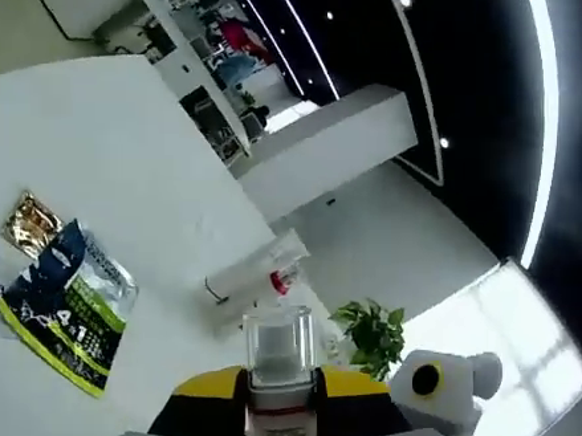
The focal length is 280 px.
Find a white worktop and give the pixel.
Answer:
(12, 157)

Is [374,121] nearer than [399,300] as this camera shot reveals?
No

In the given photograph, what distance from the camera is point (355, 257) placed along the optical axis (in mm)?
3090

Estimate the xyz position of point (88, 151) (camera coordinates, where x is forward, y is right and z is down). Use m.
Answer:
(0.307, -0.278, -0.099)

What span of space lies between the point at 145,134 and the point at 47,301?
0.452m

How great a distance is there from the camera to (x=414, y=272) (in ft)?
8.776

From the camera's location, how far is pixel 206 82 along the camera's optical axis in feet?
7.387

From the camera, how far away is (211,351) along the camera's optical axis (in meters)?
0.360

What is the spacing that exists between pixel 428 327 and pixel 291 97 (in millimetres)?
4734

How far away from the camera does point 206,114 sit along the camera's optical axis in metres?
3.175

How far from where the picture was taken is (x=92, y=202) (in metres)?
0.278

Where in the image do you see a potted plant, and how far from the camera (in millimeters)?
(370,331), 1044 millimeters

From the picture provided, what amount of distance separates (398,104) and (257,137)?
6.589 ft

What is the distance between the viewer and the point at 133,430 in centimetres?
16.3

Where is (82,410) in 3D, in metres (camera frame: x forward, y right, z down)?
(0.132, -0.160, 0.145)

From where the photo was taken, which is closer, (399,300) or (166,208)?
(166,208)

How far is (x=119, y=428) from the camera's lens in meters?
0.152

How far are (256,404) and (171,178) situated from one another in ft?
1.769

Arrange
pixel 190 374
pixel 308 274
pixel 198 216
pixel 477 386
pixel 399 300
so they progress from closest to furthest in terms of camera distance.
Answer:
1. pixel 477 386
2. pixel 190 374
3. pixel 198 216
4. pixel 399 300
5. pixel 308 274
